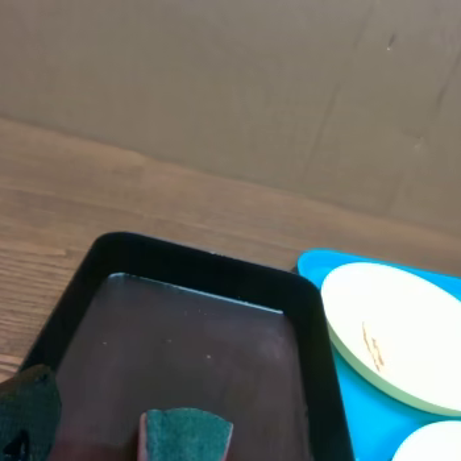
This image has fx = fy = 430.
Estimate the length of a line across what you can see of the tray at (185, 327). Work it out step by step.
Physical size ≈ 19.7 cm
Opposite edges: (29, 353), (329, 353)
Size in the image = 329 − 29 = 300 px
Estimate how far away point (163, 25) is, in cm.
52.0
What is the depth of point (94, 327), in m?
0.305
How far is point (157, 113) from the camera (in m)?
0.571
